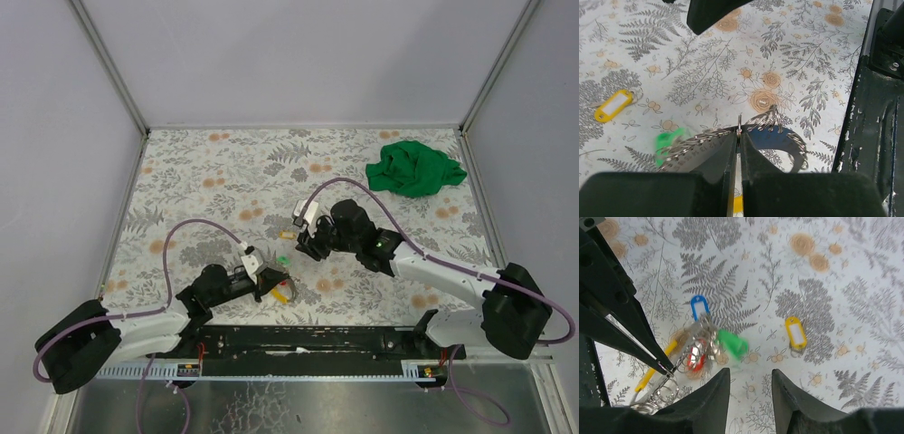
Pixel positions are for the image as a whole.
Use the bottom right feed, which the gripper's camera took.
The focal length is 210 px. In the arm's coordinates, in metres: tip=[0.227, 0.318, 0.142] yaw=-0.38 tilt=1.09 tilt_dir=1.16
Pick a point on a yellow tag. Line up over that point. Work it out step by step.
Yellow tag: pixel (795, 332)
Spot straight below the gripper: (746, 383)
Gap right in the picture ≈ 0.069 m
Gap up in the picture ≈ 0.071 m
Picture right, in the arm's axes = (cos(yaw), sin(yaw)) = (cos(-0.38), sin(-0.38)) = (0.929, -0.371)
Picture up, in the arm's axes = (-sin(yaw), cos(yaw)) = (0.371, 0.929)
Move = gap right × picture right + gap up × picture up = 0.069 × (0.929, -0.371) + 0.071 × (0.371, 0.929) = (0.090, 0.040) m
Target = tip + move = (0.227, 0.318) + (0.090, 0.040) = (0.317, 0.358) m
Length of the move = √(0.090² + 0.040²) = 0.098 m
Lined up to begin with (within 0.02 m)? 0.098 ≥ 0.02, so no
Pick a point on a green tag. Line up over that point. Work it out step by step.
Green tag: pixel (733, 343)
Spot straight below the gripper: (746, 383)
Gap right in the picture ≈ -0.019 m
Gap up in the picture ≈ 0.051 m
Picture right, in the arm's axes = (cos(yaw), sin(yaw)) = (cos(-0.38), sin(-0.38)) = (0.929, -0.371)
Picture up, in the arm's axes = (-sin(yaw), cos(yaw)) = (0.371, 0.929)
Move = gap right × picture right + gap up × picture up = -0.019 × (0.929, -0.371) + 0.051 × (0.371, 0.929) = (0.001, 0.054) m
Target = tip + move = (0.227, 0.318) + (0.001, 0.054) = (0.228, 0.372) m
Length of the move = √(0.001² + 0.054²) = 0.054 m
Lined up to begin with (within 0.02 m)? 0.054 ≥ 0.02, so no
